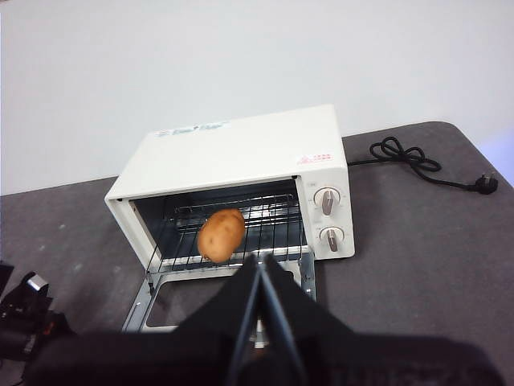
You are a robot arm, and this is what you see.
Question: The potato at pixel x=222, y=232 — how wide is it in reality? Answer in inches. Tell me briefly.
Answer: I'd say 2.4 in.

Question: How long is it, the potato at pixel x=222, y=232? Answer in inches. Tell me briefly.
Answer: I'd guess 3.6 in.

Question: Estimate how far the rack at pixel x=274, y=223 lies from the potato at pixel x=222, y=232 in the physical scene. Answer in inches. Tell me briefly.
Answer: Close to 5.4 in.

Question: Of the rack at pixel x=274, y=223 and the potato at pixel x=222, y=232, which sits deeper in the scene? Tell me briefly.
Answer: The rack, by depth.

